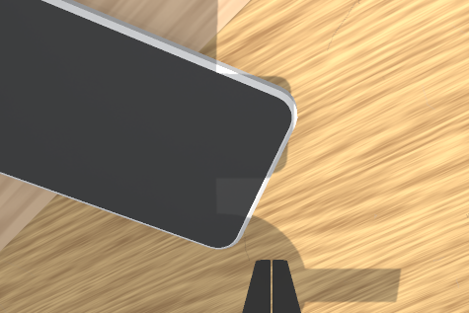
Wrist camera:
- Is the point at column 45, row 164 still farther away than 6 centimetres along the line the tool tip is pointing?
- No
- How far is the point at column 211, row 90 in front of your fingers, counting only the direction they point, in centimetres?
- 2.7 centimetres forward.
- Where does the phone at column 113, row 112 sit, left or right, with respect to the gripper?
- I'd say left.
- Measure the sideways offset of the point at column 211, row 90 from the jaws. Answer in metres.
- Should be 0.020 metres to the left.
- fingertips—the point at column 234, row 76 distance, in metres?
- Distance is 0.062 metres.
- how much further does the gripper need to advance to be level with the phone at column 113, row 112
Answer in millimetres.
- That'd be 29 millimetres.
